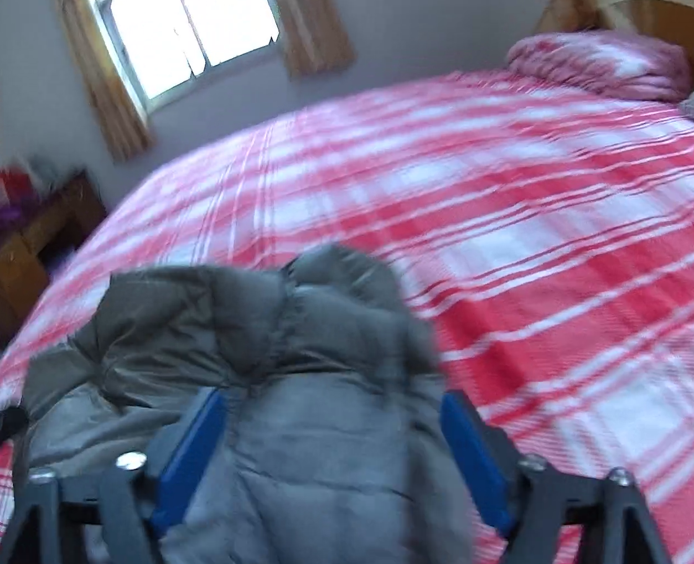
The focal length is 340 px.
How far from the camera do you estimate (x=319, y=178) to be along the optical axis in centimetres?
46.3

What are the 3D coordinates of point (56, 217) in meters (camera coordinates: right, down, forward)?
(-1.674, -0.415, 1.406)

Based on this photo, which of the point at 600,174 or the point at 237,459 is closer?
the point at 237,459

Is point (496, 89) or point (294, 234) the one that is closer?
point (294, 234)

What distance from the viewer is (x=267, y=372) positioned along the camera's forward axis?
0.182 metres

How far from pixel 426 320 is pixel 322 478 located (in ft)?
0.383

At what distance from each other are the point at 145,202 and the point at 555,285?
0.898 metres

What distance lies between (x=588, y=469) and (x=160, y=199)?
887mm

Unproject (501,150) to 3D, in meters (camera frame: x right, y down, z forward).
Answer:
(0.200, -0.172, 0.384)

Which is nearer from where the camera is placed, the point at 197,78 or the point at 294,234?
the point at 294,234

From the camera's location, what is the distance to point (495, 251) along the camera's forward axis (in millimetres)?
243

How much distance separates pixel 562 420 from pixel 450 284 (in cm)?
12.2

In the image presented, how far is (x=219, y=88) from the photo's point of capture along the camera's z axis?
167.5 cm

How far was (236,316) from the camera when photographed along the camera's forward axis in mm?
193

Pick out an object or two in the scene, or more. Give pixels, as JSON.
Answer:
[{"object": "grey puffy coat", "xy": [317, 424]}]

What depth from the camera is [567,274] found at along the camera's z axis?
0.201m

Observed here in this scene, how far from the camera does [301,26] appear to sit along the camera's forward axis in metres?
1.440

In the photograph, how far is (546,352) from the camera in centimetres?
16.4
